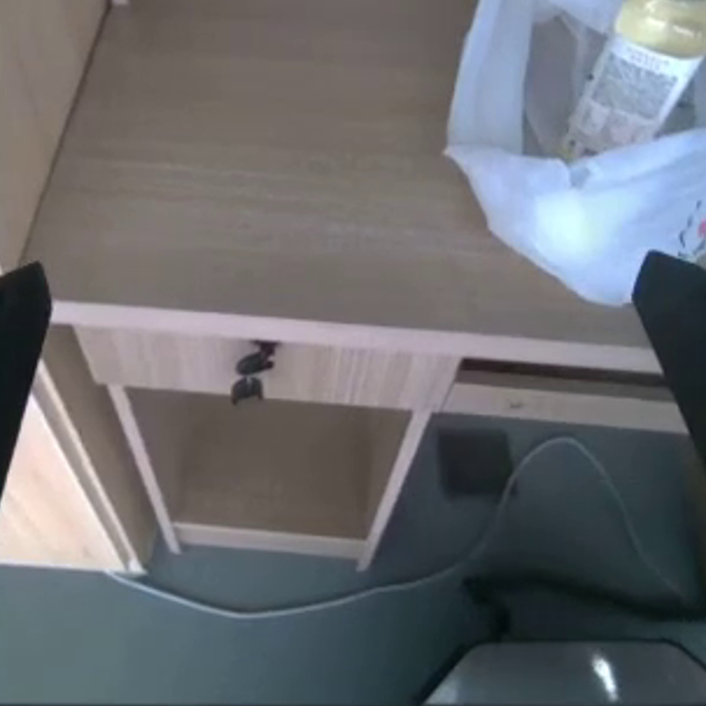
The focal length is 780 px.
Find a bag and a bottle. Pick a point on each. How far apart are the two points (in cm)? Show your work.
Bag: pixel (611, 208), depth ≈ 45.8 cm
Bottle: pixel (669, 22), depth ≈ 48.4 cm
Gap in the image plane ≈ 13.1 cm
Depth gap = 48.4 - 45.8 = 2.6 cm
Straight-line distance = √(gap in the image plane² + depth gap²) = √(13.1² + 2.6²) = 13.4 cm
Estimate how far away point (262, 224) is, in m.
0.568
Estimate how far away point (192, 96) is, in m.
0.645
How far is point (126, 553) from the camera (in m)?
1.039
